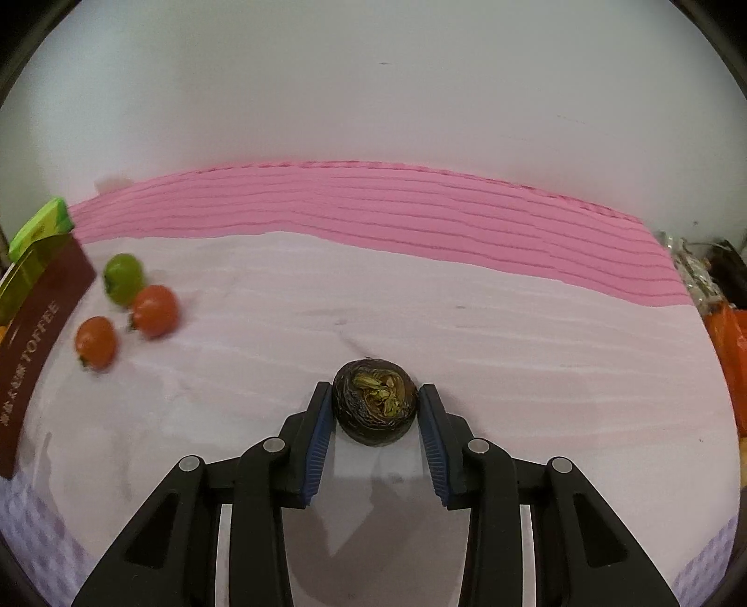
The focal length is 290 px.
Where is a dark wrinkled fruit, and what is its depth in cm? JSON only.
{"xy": [374, 397], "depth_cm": 10.8}
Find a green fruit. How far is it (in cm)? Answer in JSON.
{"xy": [133, 281], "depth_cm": 14.5}
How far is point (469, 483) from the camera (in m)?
0.066
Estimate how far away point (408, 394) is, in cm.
11.3
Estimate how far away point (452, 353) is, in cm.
14.8
